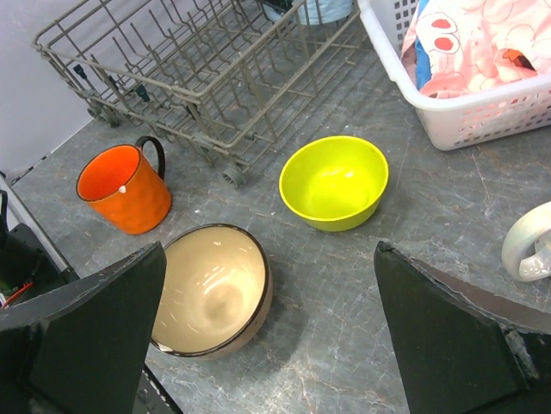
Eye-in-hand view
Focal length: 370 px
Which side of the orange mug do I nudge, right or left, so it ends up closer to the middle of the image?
left
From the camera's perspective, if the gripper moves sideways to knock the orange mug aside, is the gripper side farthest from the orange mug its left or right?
right
